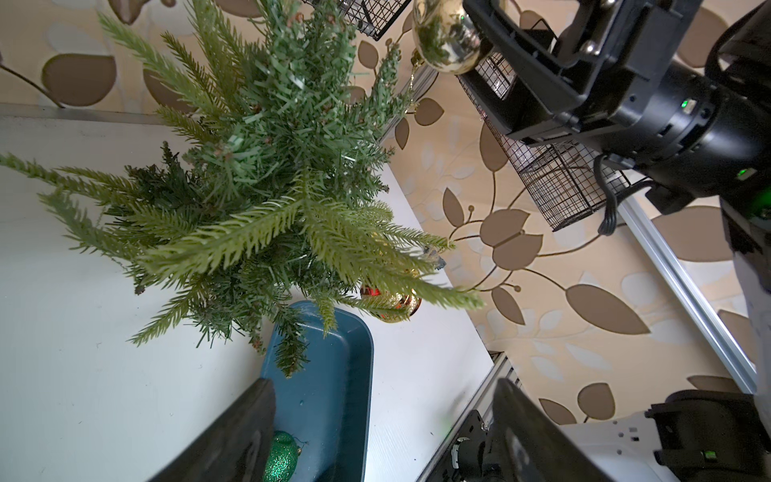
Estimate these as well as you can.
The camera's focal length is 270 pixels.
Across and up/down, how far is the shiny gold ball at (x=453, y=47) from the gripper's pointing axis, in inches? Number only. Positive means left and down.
-1.8, -4.5
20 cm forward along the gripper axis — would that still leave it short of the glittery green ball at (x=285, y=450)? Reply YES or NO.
NO
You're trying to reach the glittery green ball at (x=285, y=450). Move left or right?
left
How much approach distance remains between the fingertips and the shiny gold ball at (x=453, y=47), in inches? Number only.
5.8
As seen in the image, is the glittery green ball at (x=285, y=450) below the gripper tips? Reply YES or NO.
YES
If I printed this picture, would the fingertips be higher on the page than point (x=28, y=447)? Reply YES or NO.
YES
